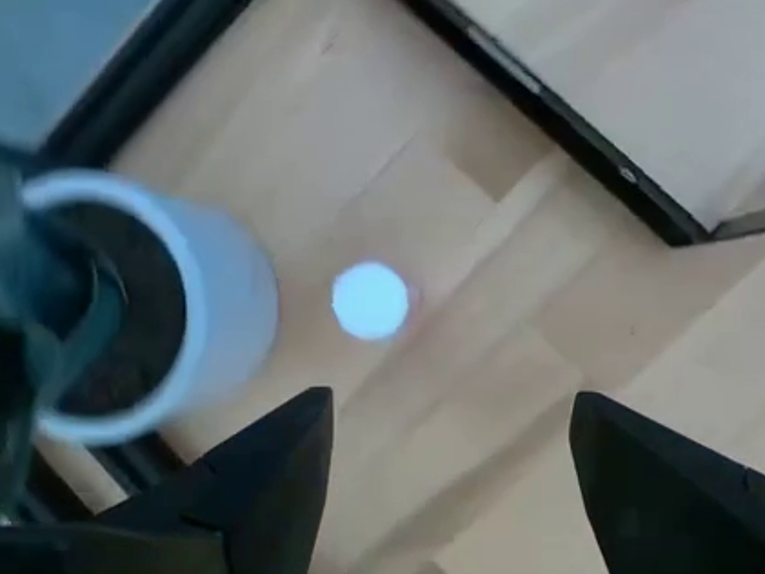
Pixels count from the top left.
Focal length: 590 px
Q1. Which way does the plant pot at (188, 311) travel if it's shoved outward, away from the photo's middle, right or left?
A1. left

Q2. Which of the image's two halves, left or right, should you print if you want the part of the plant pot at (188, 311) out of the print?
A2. right

